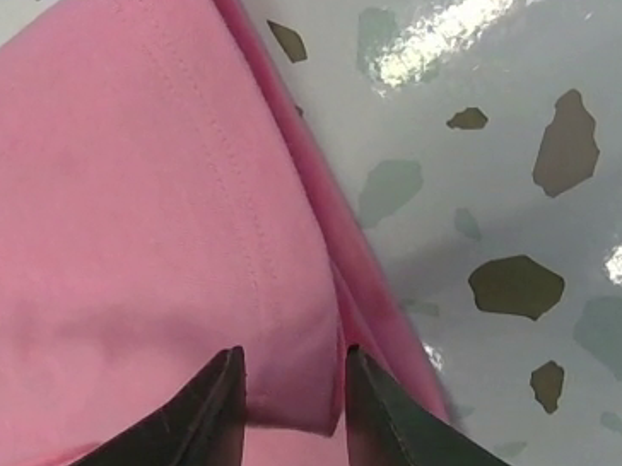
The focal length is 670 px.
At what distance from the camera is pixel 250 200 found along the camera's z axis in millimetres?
171

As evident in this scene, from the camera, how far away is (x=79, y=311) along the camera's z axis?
19.7 centimetres

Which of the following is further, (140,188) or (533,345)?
(140,188)

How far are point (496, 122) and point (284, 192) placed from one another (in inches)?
2.05

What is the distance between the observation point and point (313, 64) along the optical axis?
0.539 ft

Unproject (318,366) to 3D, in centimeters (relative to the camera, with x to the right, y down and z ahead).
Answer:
(0.2, 3.4, 17.1)

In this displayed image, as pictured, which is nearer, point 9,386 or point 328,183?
point 328,183

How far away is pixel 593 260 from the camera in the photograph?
5.99 inches

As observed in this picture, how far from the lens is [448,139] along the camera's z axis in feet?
0.517

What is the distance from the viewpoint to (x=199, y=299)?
0.598ft

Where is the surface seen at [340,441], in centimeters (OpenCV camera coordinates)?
(0.8, 5.7, 17.9)

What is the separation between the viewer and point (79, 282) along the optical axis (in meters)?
0.195

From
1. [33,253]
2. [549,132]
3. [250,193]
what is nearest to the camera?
[549,132]

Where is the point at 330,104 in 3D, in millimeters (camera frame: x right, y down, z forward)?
(5, -31, 165)

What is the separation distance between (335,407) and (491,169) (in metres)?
0.072

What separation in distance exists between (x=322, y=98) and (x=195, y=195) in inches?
1.63

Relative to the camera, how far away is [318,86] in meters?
0.165

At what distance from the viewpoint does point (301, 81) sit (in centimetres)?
16.6

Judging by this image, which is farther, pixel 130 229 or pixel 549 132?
pixel 130 229

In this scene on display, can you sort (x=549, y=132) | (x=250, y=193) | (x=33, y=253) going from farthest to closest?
(x=33, y=253), (x=250, y=193), (x=549, y=132)

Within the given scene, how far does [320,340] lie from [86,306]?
74 mm

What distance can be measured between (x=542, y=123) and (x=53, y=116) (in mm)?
127

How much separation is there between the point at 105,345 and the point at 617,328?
0.455ft
